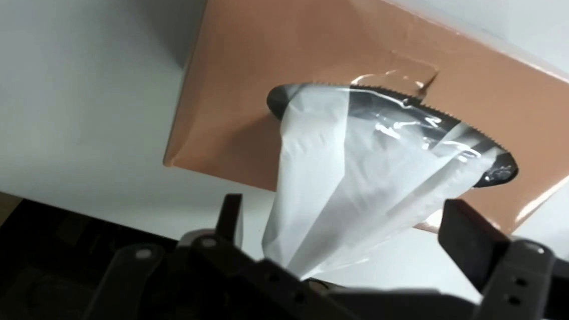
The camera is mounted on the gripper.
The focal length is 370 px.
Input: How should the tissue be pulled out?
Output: Gently, to avoid tearing
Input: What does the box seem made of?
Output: Thin cardboard
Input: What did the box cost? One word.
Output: Unknown
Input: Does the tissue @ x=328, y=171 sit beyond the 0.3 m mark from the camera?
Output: no
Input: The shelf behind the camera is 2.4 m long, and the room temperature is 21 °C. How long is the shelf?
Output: The shelf is 2.4 m long.
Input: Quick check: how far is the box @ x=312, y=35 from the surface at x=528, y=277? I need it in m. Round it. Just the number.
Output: 0.12
